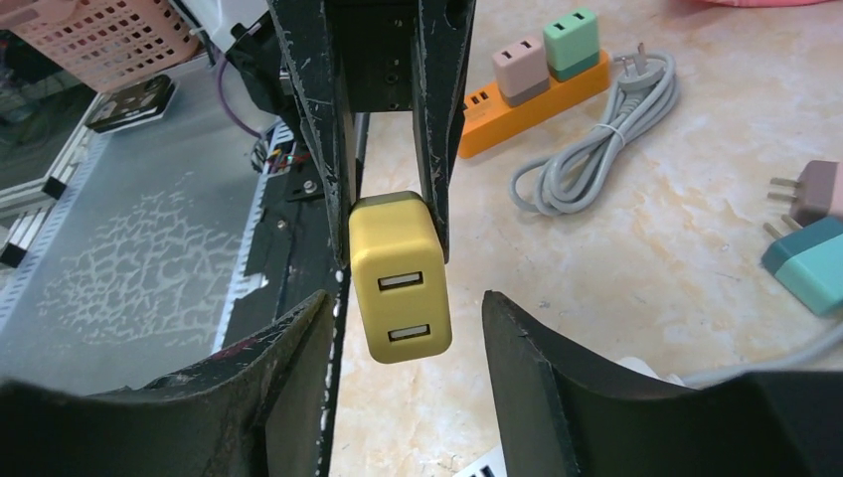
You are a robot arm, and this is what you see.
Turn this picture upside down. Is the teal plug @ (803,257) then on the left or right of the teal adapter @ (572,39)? left
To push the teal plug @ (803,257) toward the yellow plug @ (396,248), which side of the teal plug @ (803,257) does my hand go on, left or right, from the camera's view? right
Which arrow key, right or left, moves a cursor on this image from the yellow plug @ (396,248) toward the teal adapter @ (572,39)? right
